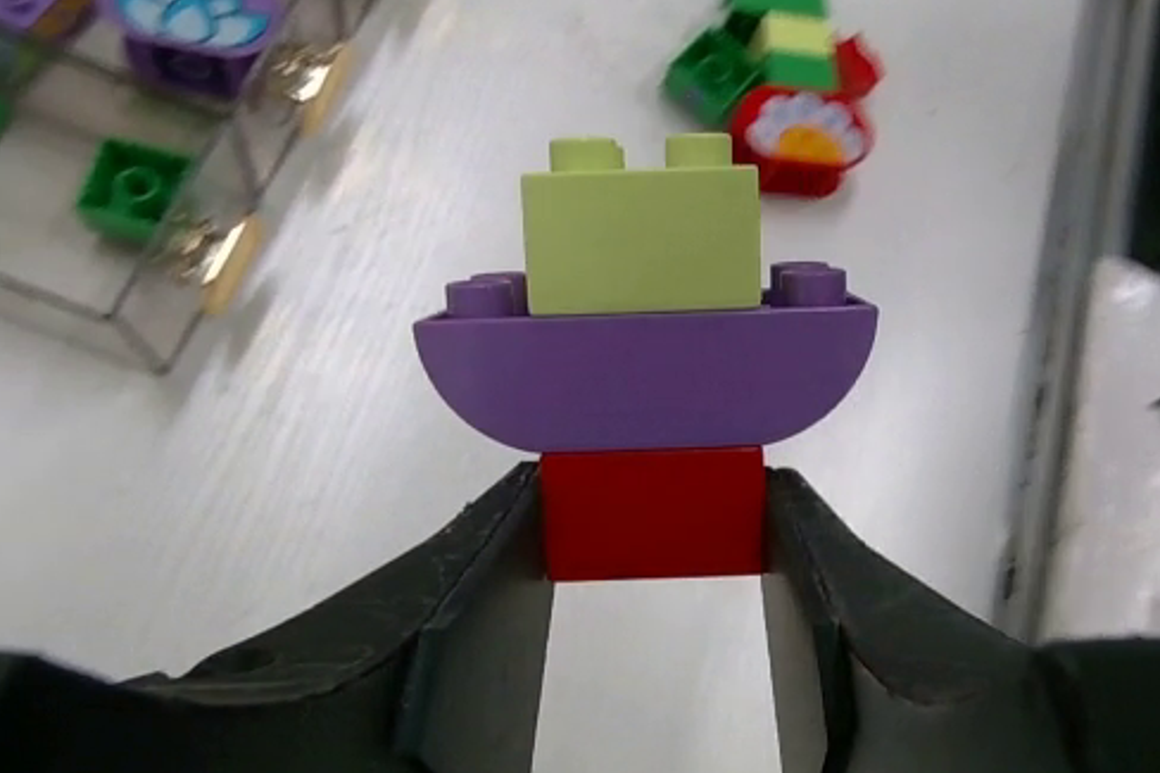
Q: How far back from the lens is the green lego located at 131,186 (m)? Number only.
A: 0.338
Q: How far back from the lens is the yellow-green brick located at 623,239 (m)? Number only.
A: 0.126
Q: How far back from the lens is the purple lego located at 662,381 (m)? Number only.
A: 0.129
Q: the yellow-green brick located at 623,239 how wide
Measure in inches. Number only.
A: 0.7
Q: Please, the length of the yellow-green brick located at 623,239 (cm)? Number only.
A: 3.2
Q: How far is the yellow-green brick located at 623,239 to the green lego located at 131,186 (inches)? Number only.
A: 11.6
